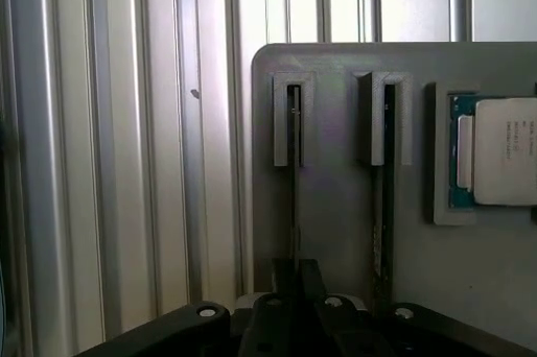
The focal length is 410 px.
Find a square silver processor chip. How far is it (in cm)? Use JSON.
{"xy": [516, 149], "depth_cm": 16.1}
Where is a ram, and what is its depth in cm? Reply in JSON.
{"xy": [295, 173], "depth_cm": 16.8}
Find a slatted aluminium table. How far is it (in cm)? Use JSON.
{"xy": [137, 151], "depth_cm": 18.6}
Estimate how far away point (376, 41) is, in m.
0.181
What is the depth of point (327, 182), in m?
0.178
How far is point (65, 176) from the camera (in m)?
0.187
